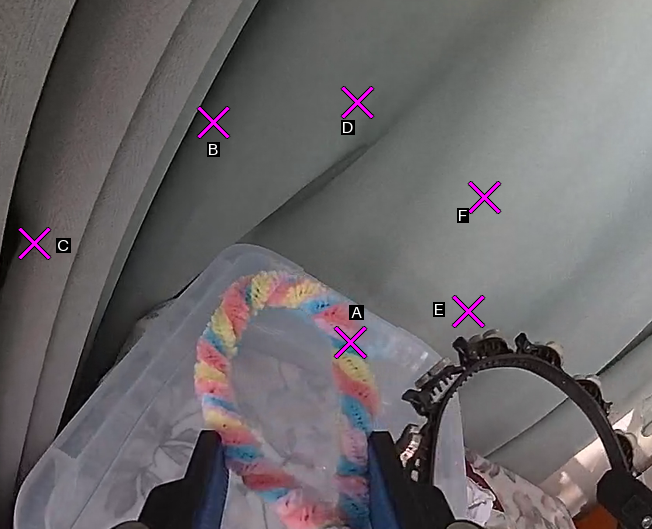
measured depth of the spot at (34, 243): 7.8in
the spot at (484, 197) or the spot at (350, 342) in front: the spot at (350, 342)
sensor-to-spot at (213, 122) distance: 16.7in
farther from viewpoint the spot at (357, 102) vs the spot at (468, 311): the spot at (468, 311)
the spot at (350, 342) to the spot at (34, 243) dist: 6.3in
